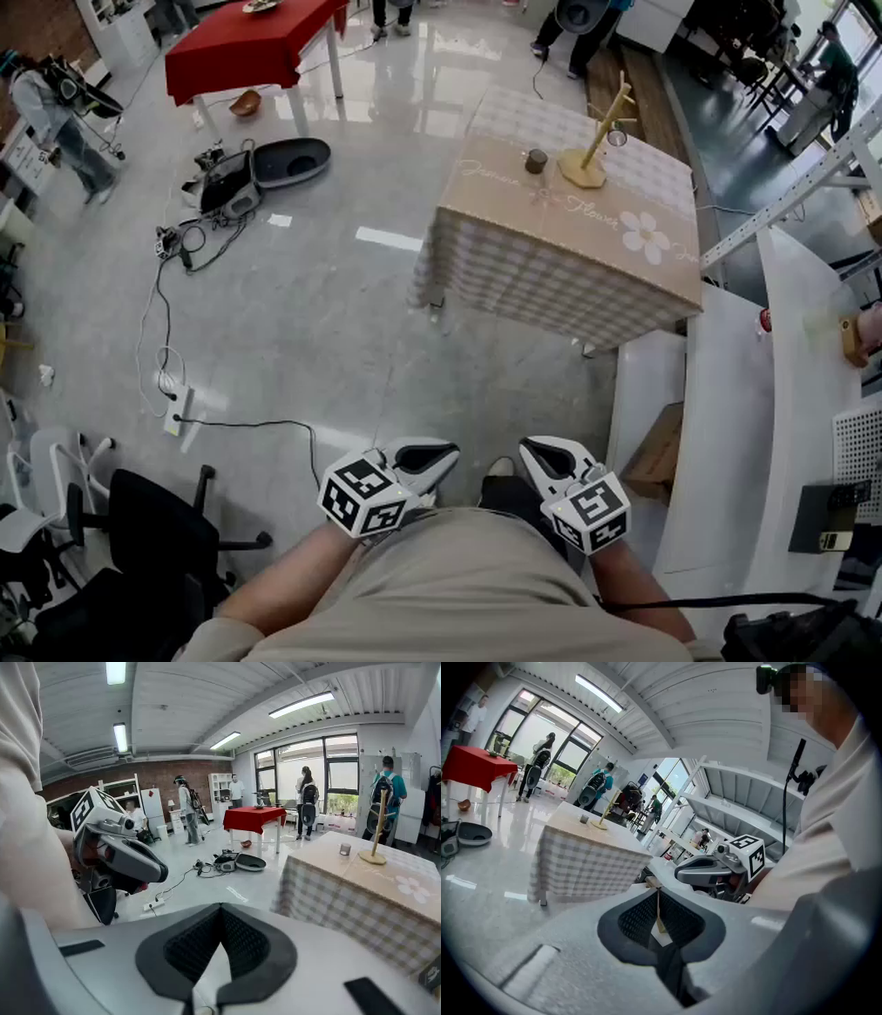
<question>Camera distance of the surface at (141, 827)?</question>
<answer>9.7 feet.</answer>
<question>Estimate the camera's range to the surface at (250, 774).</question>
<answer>15.6 feet.</answer>
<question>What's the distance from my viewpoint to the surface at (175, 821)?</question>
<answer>13.6 feet.</answer>
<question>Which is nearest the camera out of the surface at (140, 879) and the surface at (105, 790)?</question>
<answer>The surface at (140, 879).</answer>
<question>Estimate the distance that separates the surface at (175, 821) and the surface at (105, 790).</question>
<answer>7.7 feet.</answer>
